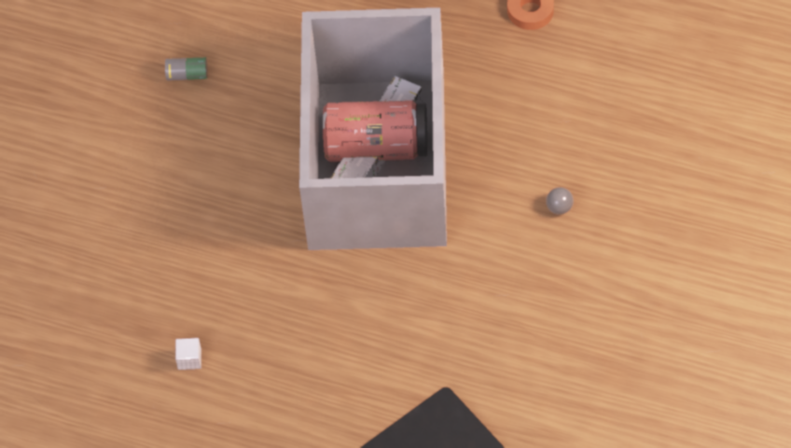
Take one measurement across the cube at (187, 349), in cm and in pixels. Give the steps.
Physical span: about 4.2 cm
Opposite edges: (187, 339), (187, 369)
Span in the image = 369 - 339 = 30 px
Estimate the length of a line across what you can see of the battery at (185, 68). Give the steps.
Physical span: about 6.3 cm
Opposite edges: (165, 69), (207, 68)
Span in the image = sqrt((207 - 165)^2 + (69 - 68)^2) = 42 px
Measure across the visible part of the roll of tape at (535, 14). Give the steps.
Physical span: about 6.6 cm
Opposite edges: (508, 14), (552, 14)
Span in the image = 552 - 508 = 44 px
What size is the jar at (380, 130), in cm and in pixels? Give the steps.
Physical span: about 15.0 cm
Opposite edges: (323, 132), (426, 129)
Span in the image = sqrt((426 - 323)^2 + (132 - 129)^2) = 103 px
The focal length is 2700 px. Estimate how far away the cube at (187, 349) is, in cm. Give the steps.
Depth = focal length * physical span / span in the image = 2700 * 4.2 / 30 = 378.0 cm
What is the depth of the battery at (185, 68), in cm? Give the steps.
Depth = focal length * physical span / span in the image = 2700 * 6.3 / 42 = 405.0 cm
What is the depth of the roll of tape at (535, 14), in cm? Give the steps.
Depth = focal length * physical span / span in the image = 2700 * 6.6 / 44 = 405.0 cm
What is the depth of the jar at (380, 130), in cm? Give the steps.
Depth = focal length * physical span / span in the image = 2700 * 15.0 / 103 = 393.2 cm
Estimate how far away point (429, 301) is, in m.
3.848
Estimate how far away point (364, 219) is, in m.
3.830
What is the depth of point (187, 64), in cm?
404.1
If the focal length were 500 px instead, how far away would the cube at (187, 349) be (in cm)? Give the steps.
Depth = focal length * physical span / span in the image = 500 * 4.2 / 30 = 70.0 cm
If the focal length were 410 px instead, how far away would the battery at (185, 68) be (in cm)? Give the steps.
Depth = focal length * physical span / span in the image = 410 * 6.3 / 42 = 61.5 cm
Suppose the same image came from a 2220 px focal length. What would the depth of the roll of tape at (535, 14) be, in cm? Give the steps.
Depth = focal length * physical span / span in the image = 2220 * 6.6 / 44 = 333.0 cm
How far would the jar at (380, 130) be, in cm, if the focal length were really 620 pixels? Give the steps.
Depth = focal length * physical span / span in the image = 620 * 15.0 / 103 = 90.3 cm
